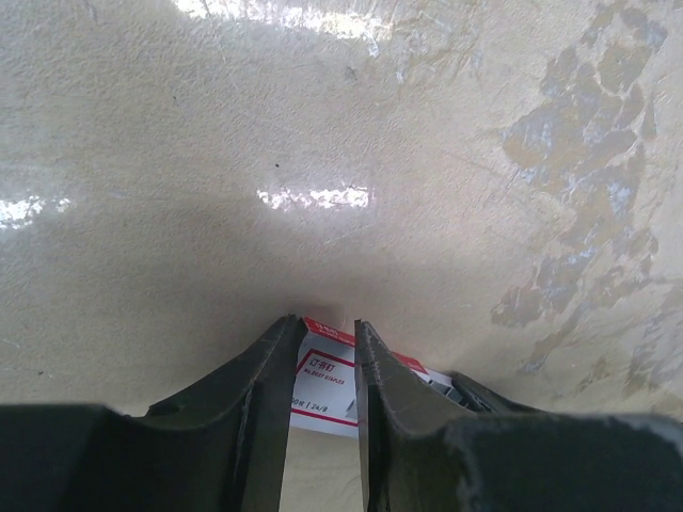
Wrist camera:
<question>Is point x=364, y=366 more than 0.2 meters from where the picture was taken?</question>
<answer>No</answer>
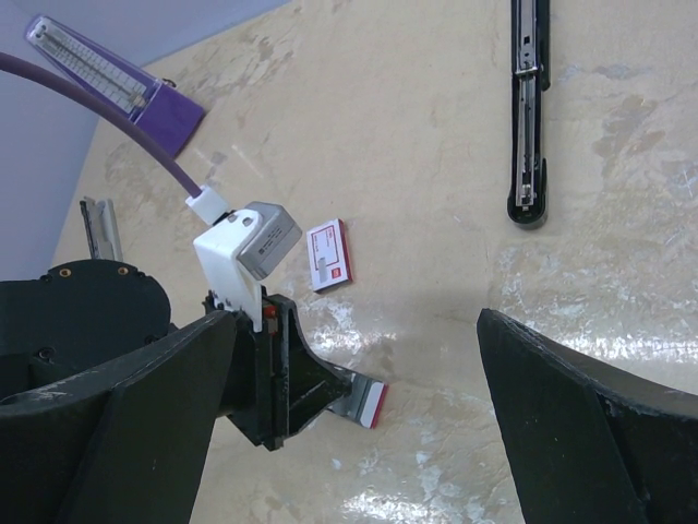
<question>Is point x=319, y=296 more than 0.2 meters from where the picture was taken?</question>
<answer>Yes</answer>
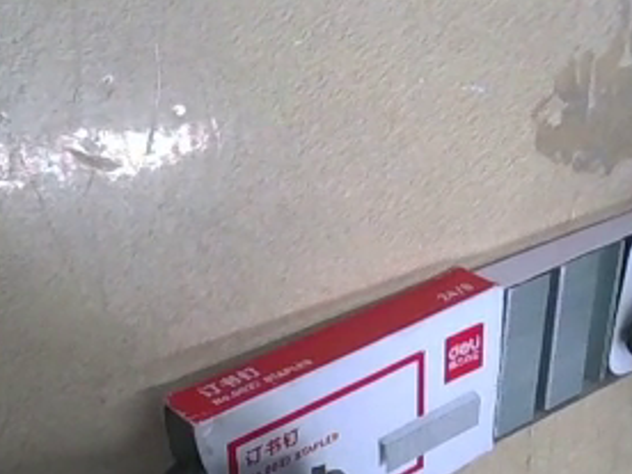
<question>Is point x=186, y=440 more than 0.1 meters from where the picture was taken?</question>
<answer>Yes</answer>
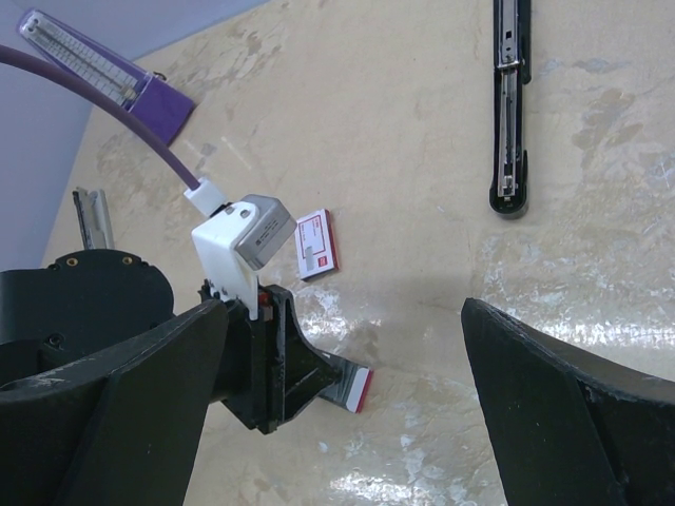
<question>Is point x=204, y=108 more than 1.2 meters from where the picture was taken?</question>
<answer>No</answer>
